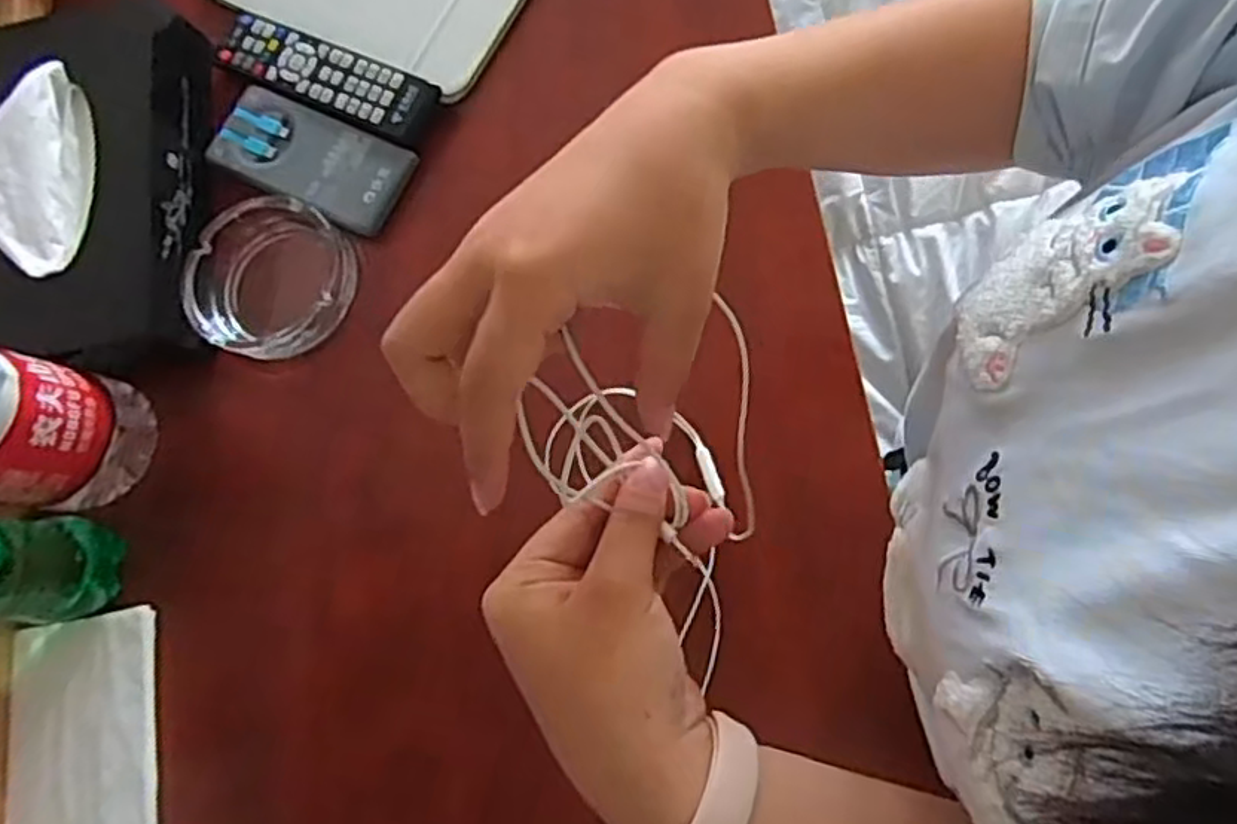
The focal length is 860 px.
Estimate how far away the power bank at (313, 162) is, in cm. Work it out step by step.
Opposite edges: (223, 119), (400, 201)
Actual size ~ 13.6 cm
Apparent size = sqrt((400 - 223)**2 + (201 - 119)**2) = 195 px
Distance from the camera = focal length * actual size / apparent size = 860 * 13.6 / 195 = 60.0 cm
